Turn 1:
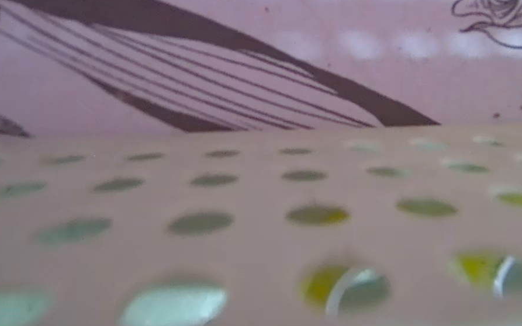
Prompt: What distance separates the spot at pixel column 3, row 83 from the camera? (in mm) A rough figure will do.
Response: 97 mm

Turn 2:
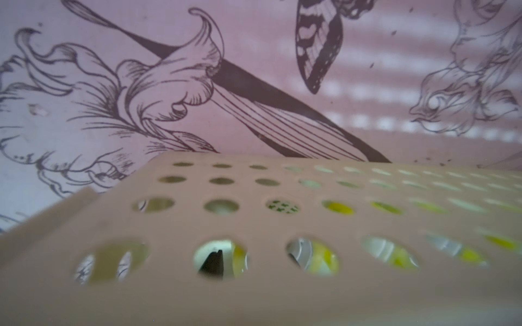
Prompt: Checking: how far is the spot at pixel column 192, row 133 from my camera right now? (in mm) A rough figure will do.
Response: 87 mm

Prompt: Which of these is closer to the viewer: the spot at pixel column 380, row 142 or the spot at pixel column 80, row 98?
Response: The spot at pixel column 80, row 98

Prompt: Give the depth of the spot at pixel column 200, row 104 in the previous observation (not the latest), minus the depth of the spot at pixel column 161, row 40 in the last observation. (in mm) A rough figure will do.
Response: 24 mm

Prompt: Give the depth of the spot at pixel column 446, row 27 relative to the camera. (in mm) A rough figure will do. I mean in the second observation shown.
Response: 90 mm

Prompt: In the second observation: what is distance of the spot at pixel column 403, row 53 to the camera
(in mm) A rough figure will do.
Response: 91 mm

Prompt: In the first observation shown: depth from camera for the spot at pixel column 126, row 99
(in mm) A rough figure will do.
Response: 98 mm

